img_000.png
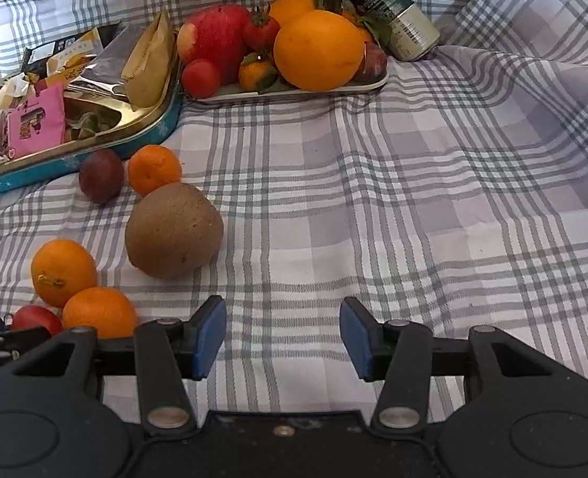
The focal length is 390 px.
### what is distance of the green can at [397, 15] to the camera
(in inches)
13.7

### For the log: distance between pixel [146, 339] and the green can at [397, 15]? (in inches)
15.4

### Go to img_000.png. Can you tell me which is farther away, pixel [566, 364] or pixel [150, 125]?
pixel [150, 125]

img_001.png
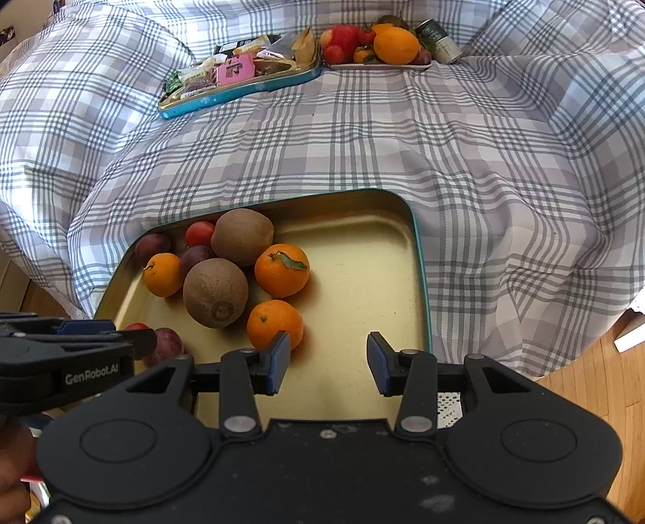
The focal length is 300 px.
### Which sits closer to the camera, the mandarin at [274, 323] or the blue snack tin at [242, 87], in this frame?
mandarin

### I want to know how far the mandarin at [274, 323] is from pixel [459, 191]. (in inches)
7.7

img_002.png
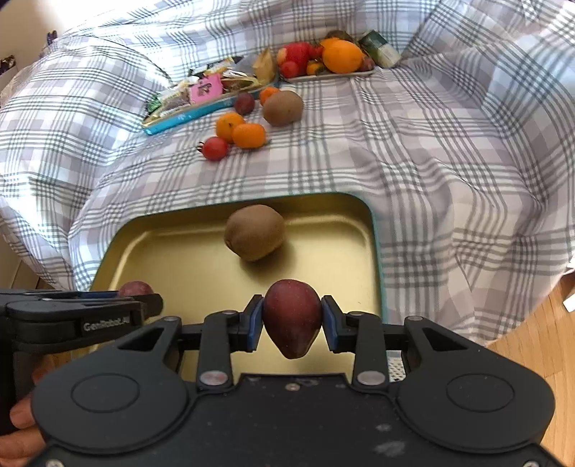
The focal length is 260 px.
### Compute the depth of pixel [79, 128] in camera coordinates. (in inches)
15.4

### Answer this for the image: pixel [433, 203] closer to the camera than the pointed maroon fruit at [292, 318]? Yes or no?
no

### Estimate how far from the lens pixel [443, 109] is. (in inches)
12.9

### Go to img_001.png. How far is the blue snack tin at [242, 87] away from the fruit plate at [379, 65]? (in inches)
9.0

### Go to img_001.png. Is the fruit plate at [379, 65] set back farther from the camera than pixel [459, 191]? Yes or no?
yes

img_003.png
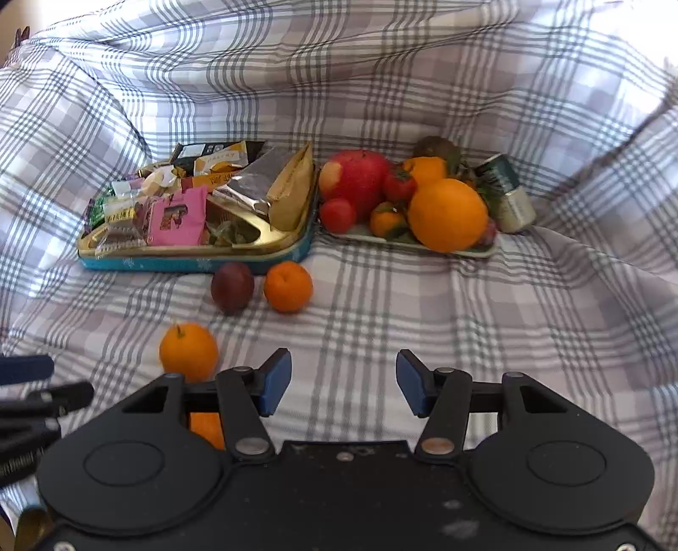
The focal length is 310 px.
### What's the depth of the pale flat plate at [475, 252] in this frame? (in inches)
11.6

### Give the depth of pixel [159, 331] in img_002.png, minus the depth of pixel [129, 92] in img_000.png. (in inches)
-8.6

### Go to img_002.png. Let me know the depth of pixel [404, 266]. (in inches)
9.7

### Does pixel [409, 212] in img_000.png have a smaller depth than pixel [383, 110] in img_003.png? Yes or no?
yes

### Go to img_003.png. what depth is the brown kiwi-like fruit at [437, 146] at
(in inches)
13.7

